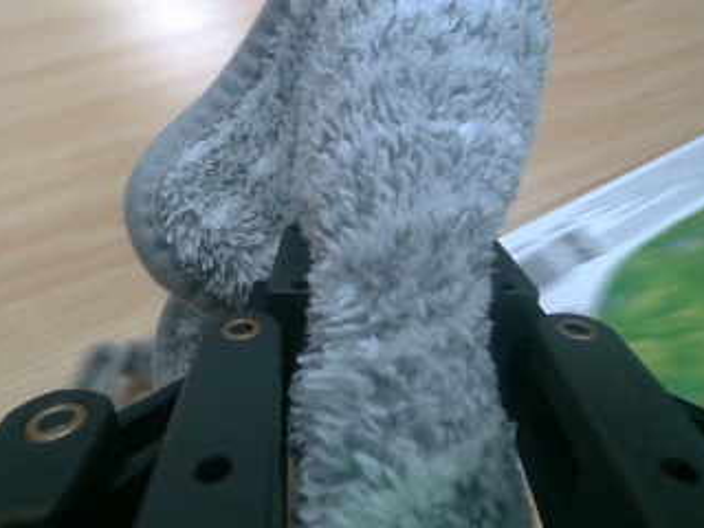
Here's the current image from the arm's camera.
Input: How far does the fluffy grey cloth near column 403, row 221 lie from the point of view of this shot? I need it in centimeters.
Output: about 7.7 cm
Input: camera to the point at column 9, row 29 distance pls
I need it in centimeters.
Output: about 23.7 cm
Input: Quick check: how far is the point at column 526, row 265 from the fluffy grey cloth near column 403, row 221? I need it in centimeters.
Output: about 11.9 cm
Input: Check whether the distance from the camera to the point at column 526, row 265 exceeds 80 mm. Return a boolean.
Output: true
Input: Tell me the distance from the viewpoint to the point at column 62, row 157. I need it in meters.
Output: about 0.201 m
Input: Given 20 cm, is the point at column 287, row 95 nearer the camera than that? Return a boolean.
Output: true
